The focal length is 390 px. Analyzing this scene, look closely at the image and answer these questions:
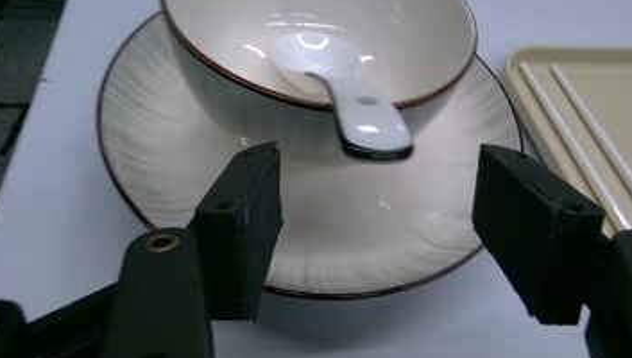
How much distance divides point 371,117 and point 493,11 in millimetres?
251

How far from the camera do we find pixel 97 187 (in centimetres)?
17.0

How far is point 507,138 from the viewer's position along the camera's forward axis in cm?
17.4

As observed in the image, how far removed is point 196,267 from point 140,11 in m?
0.223

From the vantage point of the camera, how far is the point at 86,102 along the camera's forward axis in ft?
0.635

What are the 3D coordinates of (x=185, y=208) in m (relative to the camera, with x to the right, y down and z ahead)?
(-0.050, 0.011, 0.154)

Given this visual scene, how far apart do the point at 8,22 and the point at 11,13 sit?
0.130 feet

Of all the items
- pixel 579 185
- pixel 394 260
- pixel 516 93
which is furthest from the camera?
pixel 516 93

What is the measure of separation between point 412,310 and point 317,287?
4.8 centimetres

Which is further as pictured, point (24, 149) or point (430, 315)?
point (24, 149)

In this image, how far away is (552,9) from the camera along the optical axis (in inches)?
11.66

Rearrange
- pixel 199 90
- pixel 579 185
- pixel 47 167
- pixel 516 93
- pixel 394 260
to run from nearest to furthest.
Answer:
1. pixel 199 90
2. pixel 394 260
3. pixel 47 167
4. pixel 579 185
5. pixel 516 93

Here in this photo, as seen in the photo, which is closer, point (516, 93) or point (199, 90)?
point (199, 90)

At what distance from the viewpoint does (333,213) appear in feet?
0.563

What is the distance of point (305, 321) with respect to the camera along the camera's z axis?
0.149 metres

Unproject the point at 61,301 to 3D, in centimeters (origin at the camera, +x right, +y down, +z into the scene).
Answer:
(-8.9, 4.3, 14.4)

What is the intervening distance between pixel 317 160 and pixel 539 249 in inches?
2.98

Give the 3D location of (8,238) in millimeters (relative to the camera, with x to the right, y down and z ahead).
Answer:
(-116, 23, 154)

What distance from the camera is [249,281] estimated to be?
0.248ft

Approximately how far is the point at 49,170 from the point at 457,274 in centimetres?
18.0

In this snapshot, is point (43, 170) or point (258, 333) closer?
point (258, 333)

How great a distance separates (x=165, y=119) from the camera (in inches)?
7.01

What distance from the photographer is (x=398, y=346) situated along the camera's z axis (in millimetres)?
147
